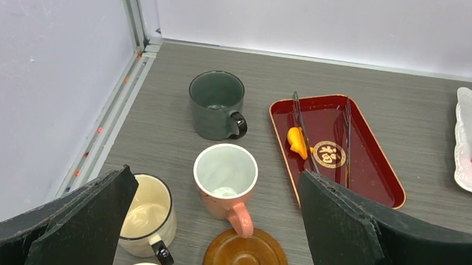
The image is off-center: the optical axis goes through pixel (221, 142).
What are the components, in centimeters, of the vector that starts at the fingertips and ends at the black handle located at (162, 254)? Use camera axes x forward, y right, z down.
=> (20.4, -6.5, 11.0)
